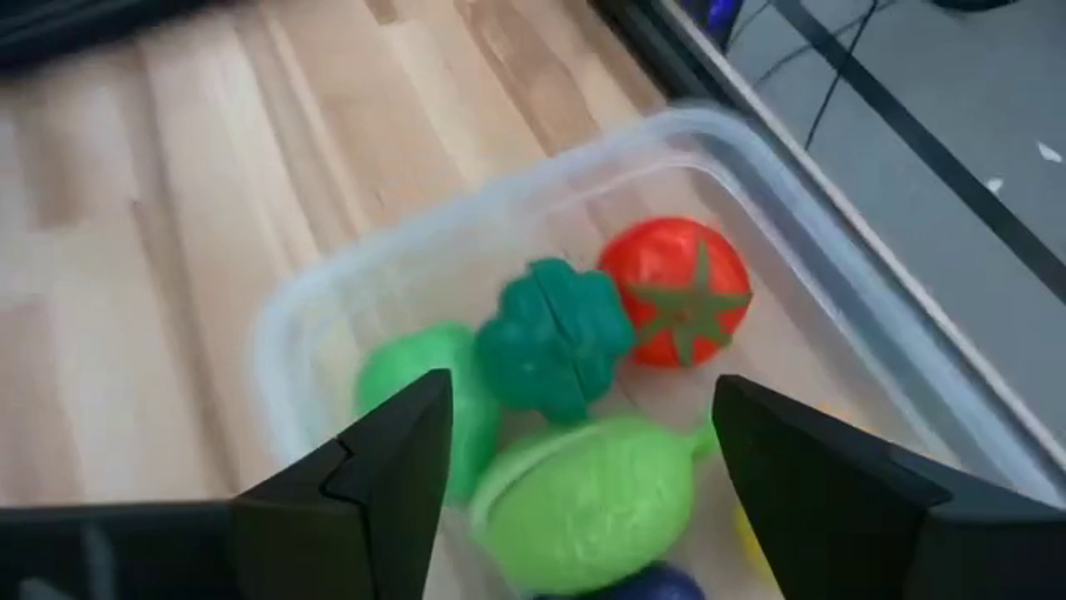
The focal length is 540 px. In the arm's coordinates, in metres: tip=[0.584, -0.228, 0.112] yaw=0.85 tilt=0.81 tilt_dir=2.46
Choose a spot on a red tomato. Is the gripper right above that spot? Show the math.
Red tomato: pixel (672, 264)
Going straight down, the gripper lands at: (571, 450)
Offset right in the image ≈ 0.035 m
Offset up in the image ≈ 0.059 m
Image right, in the arm's axes = (cos(yaw), sin(yaw)) = (cos(0.85), sin(0.85)) = (0.660, 0.751)
Image up, in the arm's axes = (-sin(yaw), cos(yaw)) = (-0.751, 0.660)
Move = offset right * image right + offset up * image up = 0.035 * (0.660, 0.751) + 0.059 * (-0.751, 0.660) = (-0.021, 0.065) m
Goal = tip + move = (0.584, -0.228) + (-0.021, 0.065) = (0.563, -0.163) m
Distance to move = sqrt((-0.021)^2 + 0.065^2) = 0.068 m
Lined up (within 0.02 m)? 0.068 >= 0.02, so no
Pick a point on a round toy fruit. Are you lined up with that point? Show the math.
Round toy fruit: pixel (583, 499)
Going straight down, the gripper lands at: (571, 450)
Offset right in the image ≈ 0.003 m
Offset up in the image ≈ -0.013 m
Image right, in the arm's axes = (cos(yaw), sin(yaw)) = (cos(0.85), sin(0.85)) = (0.660, 0.751)
Image up, in the arm's axes = (-sin(yaw), cos(yaw)) = (-0.751, 0.660)
Move = offset right * image right + offset up * image up = 0.003 * (0.660, 0.751) + (-0.013) * (-0.751, 0.660) = (0.012, -0.006) m
Goal = tip + move = (0.584, -0.228) + (0.012, -0.006) = (0.596, -0.234) m
Distance to move = sqrt(0.012^2 + (-0.006)^2) = 0.013 m
Lined up (within 0.02 m)? 0.013 < 0.02, so yes
